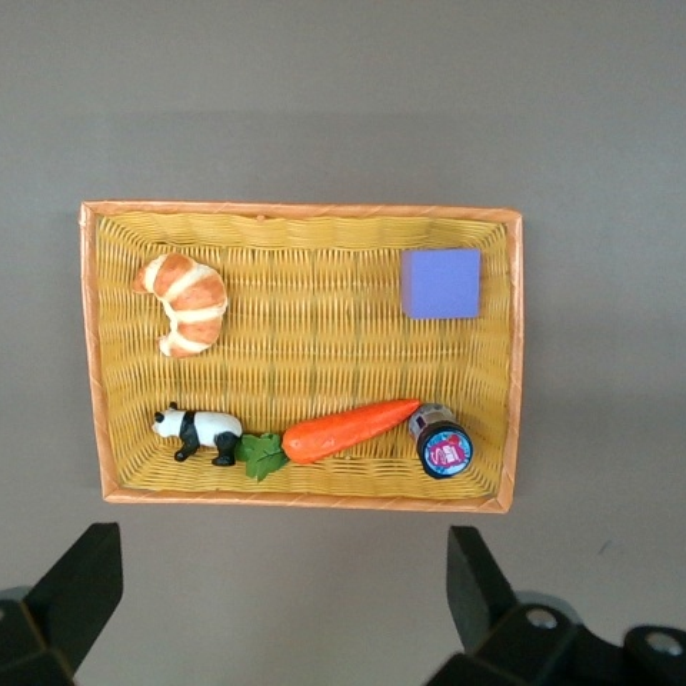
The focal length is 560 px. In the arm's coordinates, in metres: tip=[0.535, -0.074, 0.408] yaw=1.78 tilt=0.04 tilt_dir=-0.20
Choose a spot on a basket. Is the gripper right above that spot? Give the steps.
Basket: at (319, 339)
Spot straight below the gripper: (315, 361)
Error right in the image ≈ 0.005 m
Error up in the image ≈ 0.023 m
Image right, in the arm's axes = (cos(yaw), sin(yaw)) = (cos(1.78), sin(1.78)) = (-0.208, 0.978)
Image up, in the arm's axes = (-sin(yaw), cos(yaw)) = (-0.978, -0.208)
Move = error right · image right + error up · image up = 0.005 · (-0.208, 0.978) + 0.023 · (-0.978, -0.208) = (-0.024, 0.000) m
New position = tip + move = (0.535, -0.074) + (-0.024, 0.000) = (0.511, -0.074) m
Distance to move = √((-0.024)² + 0.000²) = 0.024 m
Lined up (within 0.02 m)? 0.024 ≥ 0.02, so no
